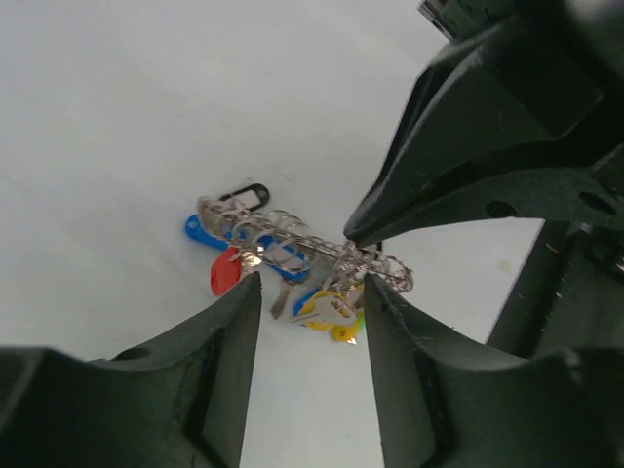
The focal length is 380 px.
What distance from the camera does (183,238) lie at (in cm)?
29.5

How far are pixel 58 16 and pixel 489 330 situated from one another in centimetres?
49.2

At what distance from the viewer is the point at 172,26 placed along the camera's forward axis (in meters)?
0.388

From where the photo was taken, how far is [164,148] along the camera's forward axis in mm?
325

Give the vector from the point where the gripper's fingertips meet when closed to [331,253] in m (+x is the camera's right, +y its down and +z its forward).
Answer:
(0.011, -0.008, 0.062)

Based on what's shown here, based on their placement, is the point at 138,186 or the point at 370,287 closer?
the point at 370,287

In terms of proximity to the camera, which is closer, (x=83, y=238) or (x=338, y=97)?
(x=83, y=238)

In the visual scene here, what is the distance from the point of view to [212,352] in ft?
0.259

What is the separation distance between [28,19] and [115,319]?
296mm

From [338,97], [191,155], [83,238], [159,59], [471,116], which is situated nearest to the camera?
[471,116]

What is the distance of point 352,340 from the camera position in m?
0.292

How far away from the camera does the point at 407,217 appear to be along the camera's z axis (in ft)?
0.489

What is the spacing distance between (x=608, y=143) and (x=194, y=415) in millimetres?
100

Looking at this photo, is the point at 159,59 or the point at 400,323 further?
the point at 159,59

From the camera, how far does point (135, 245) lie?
11.11 inches

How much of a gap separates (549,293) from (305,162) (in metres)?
0.275

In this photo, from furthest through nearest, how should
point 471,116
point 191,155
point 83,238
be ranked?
point 191,155, point 83,238, point 471,116

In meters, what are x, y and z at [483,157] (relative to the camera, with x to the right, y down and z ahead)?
(0.049, -0.023, 0.110)

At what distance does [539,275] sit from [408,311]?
35.6 cm

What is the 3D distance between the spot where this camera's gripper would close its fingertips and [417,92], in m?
0.089

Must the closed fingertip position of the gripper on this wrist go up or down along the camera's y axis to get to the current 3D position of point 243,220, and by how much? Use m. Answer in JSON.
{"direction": "up", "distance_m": 0.027}

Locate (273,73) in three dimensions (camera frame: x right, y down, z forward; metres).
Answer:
(-0.044, -0.172, 0.399)

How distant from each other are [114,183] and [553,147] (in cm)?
30.1

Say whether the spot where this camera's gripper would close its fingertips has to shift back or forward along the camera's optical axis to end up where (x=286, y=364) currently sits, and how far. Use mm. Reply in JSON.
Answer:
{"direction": "forward", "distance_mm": 124}

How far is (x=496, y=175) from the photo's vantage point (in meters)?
0.109

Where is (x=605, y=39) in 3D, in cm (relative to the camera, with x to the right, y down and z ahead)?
(5.0, -3.4, 6.6)

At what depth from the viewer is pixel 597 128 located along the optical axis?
0.269 feet
